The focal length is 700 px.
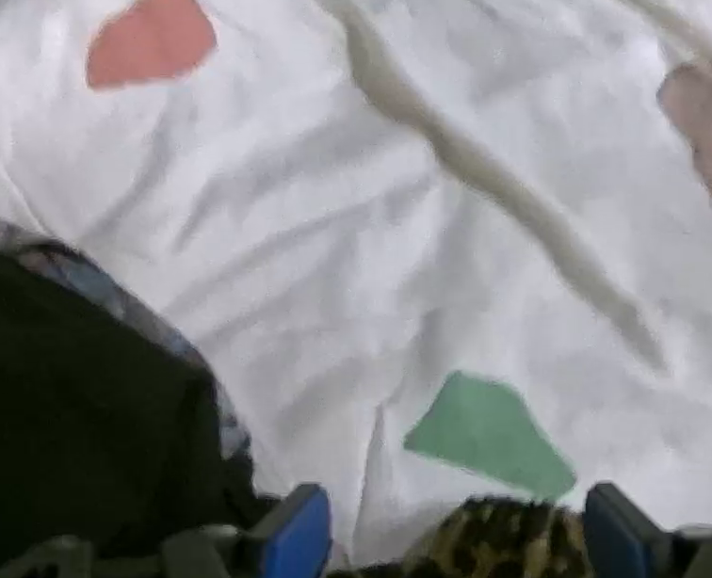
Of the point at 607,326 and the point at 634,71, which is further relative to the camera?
the point at 634,71

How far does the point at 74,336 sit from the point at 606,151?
0.22 metres

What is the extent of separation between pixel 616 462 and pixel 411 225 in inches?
4.56

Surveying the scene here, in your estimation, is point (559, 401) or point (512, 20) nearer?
point (559, 401)

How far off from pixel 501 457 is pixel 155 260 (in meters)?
0.14

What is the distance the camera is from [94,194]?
0.848ft

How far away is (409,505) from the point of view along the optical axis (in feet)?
0.65

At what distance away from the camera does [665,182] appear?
0.26 meters

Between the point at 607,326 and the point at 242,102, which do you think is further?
the point at 242,102

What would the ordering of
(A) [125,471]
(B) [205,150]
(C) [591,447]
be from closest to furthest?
(A) [125,471] < (C) [591,447] < (B) [205,150]

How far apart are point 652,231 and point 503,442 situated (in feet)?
0.35

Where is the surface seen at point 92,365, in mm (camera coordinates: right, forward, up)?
(-66, 162, -18)

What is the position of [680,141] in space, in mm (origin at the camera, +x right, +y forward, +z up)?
(142, 278, 68)

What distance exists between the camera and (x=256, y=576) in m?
0.09

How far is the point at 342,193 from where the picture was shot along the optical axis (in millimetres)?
270

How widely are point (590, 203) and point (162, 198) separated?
16.7 centimetres

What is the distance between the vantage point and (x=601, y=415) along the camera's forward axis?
20.6 centimetres

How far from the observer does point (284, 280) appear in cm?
24.7

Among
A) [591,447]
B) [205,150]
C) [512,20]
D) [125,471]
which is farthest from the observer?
[512,20]

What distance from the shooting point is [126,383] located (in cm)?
16.0

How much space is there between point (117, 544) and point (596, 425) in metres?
0.14

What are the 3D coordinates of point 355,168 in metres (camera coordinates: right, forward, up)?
(-0.001, 0.277, 0.048)

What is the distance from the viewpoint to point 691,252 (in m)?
0.24
